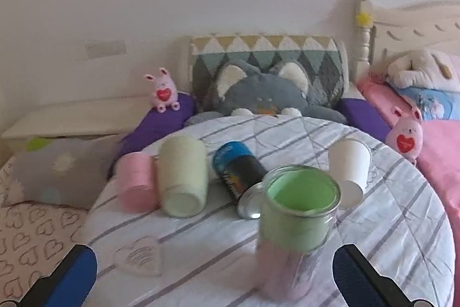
Q: Is the pink cup closer to the image's left edge than to its right edge?
(a) yes
(b) no
A: (a) yes
Q: To push the pink cup off the nearer of the photo's left and right edges, which side of it do I poke, left or right?
(a) left
(b) right
A: (b) right
